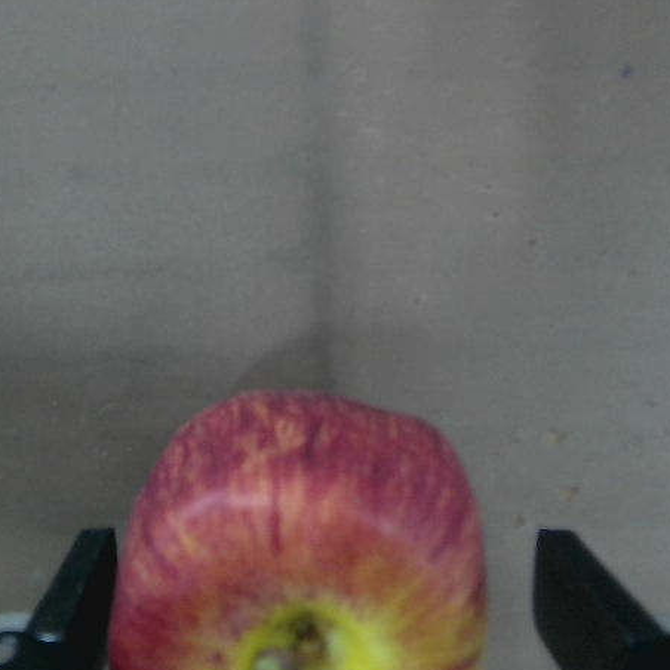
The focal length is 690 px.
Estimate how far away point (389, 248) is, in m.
0.15
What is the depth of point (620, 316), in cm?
14.8
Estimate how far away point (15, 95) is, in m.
0.14
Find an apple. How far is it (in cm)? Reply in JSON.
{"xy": [304, 546], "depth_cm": 10.5}
